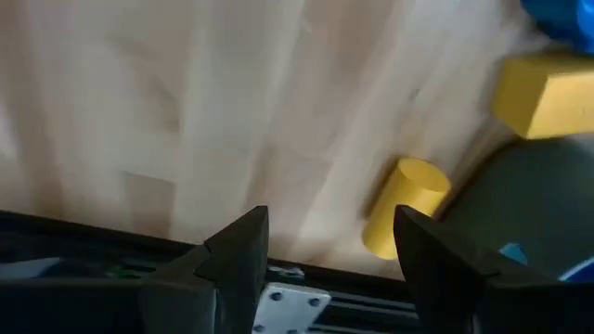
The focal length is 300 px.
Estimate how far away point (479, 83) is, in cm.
15.0
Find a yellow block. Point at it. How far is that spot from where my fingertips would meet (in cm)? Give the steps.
Where the fingertips would meet: pixel (330, 220), depth ≈ 10.9 cm
Yellow block: pixel (543, 105), depth ≈ 12.6 cm
Ahead = object depth − fingertip depth = 12.6 − 10.9 = 1.7 cm
Right of the fingertips ≈ 9.2 cm
Down from the fingertips ≈ -4.5 cm
Straight-line distance = √(ahead² + right² + down²) = √(1.7² + 9.2² + (-4.5)²) = 10.4 cm
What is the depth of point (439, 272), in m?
0.07
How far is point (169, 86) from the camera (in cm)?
14.8
